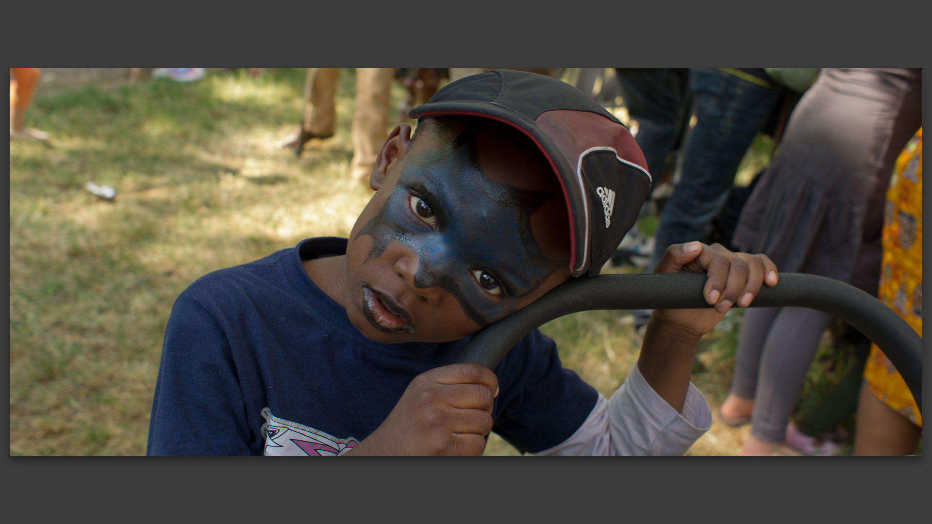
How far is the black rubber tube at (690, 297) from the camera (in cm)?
129.3
